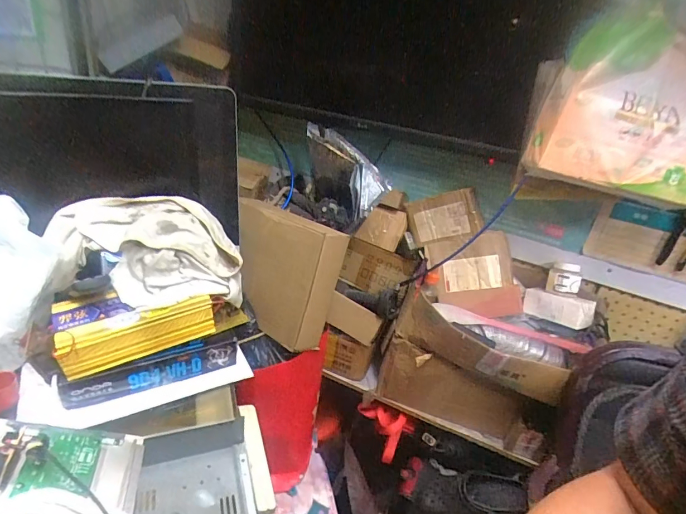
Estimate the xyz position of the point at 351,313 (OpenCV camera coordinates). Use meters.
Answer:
(0.022, 0.150, 1.074)

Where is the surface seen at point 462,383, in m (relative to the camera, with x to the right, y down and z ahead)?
(0.295, 0.312, 0.992)

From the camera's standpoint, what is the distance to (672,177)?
73.0cm

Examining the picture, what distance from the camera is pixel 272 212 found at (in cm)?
97.1

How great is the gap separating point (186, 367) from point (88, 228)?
0.277 metres

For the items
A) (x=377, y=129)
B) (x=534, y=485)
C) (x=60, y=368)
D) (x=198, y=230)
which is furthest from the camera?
(x=377, y=129)

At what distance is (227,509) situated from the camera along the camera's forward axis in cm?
48.9

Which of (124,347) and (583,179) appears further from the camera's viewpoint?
(583,179)

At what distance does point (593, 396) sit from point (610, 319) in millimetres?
333

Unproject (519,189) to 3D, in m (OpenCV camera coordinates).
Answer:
(0.381, -0.145, 0.865)

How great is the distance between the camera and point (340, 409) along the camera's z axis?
139.7cm

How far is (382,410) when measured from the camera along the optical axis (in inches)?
46.84

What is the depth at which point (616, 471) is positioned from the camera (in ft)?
1.138

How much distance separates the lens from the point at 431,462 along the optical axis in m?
1.216

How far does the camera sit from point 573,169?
736mm

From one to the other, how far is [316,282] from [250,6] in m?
0.579

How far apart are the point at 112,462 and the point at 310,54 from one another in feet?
2.390

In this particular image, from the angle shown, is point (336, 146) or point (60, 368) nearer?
point (60, 368)

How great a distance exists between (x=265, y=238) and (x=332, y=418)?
2.505ft

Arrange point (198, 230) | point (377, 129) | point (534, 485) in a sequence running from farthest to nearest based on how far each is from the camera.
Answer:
1. point (377, 129)
2. point (534, 485)
3. point (198, 230)

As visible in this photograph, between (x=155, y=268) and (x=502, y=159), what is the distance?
741 mm

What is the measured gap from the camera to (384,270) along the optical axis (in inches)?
44.06

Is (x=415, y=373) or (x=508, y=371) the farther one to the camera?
(x=415, y=373)
